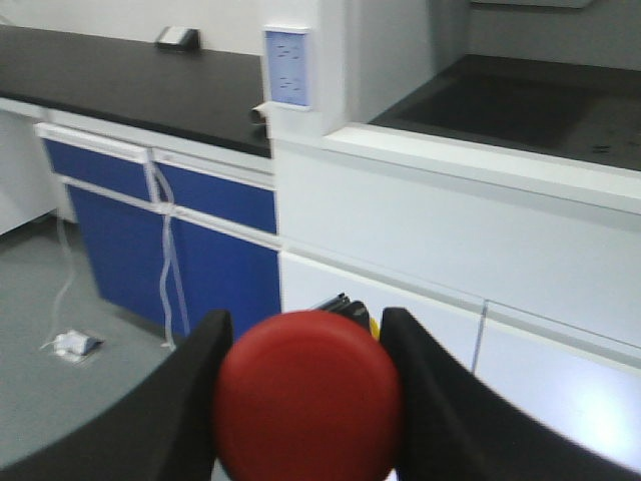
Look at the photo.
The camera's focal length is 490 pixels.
Using depth, how far is the surface at (177,162) from the surface at (477,166)? In meters, please. Leave out the unit.
Answer: 0.729
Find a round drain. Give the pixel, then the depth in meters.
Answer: Not in this picture
Camera-to-surface at (347,148) range? In meters, please. Leave out the unit.
Answer: 0.699
Do you see a red mushroom-cap push-button switch anywhere?
Answer: Yep
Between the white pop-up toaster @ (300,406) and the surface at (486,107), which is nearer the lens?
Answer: Not in this picture
